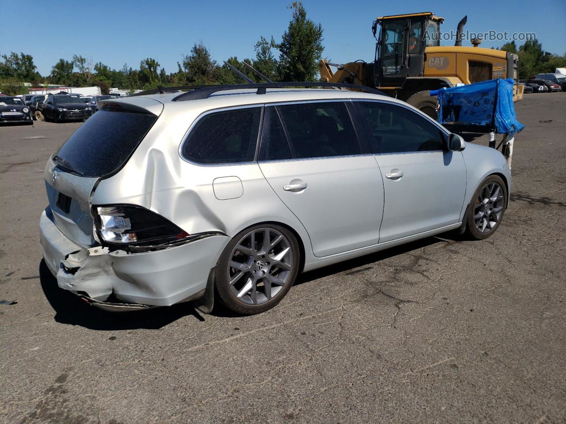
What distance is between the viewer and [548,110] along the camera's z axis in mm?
22578

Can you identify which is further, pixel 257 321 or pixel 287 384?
pixel 257 321

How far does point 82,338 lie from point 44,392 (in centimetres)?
62

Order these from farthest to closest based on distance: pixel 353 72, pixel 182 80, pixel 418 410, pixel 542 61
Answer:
1. pixel 542 61
2. pixel 182 80
3. pixel 353 72
4. pixel 418 410

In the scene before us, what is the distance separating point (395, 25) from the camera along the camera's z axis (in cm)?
1405

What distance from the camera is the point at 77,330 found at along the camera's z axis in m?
3.47

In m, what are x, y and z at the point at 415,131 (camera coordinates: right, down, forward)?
(1.29, -0.78, 4.58)

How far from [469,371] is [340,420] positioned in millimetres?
934

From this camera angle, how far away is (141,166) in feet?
10.2

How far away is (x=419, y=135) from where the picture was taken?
457 cm

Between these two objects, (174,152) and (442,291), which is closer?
(174,152)

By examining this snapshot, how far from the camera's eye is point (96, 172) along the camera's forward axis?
319 cm

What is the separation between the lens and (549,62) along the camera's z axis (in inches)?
2963

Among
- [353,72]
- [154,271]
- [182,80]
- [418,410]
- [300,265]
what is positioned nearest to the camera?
[418,410]

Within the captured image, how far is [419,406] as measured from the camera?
2.60m

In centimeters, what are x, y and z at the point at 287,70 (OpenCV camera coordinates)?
(29, -986, 3269)

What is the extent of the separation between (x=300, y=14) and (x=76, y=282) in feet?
105

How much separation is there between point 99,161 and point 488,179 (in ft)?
12.9

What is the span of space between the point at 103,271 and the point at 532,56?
84448mm

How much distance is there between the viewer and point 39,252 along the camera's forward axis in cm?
505

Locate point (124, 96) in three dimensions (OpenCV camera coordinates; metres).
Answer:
(-1.42, -1.03, 4.20)

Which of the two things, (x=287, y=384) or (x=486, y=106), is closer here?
(x=287, y=384)

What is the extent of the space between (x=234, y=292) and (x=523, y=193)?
5.64m
